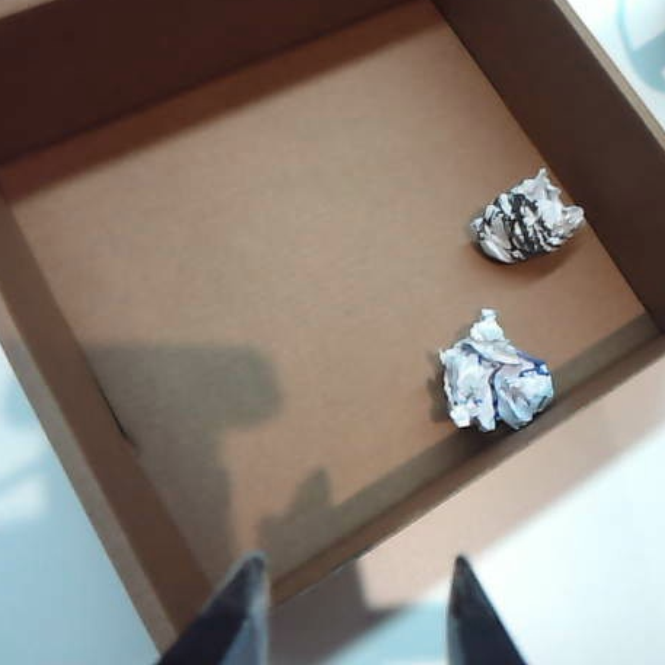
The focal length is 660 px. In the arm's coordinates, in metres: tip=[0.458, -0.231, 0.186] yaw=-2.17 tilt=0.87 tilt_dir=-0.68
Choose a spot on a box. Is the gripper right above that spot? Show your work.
Box: at (223, 173)
Where the gripper would land: (350, 574)
Offset right in the picture ≈ -0.060 m
Offset up in the picture ≈ 0.146 m
Picture right, in the arm's axes = (cos(yaw), sin(yaw)) = (cos(-2.17), sin(-2.17)) = (-0.564, -0.826)
Picture up, in the arm's axes = (-sin(yaw), cos(yaw)) = (0.826, -0.564)
Move = offset right × picture right + offset up × picture up = -0.060 × (-0.564, -0.826) + 0.146 × (0.826, -0.564) = (0.154, -0.033) m
New position = tip + move = (0.458, -0.231) + (0.154, -0.033) = (0.612, -0.264) m
Distance to move = √(0.154² + (-0.033)²) = 0.157 m
Lined up (within 0.02 m)? 0.157 ≥ 0.02, so no
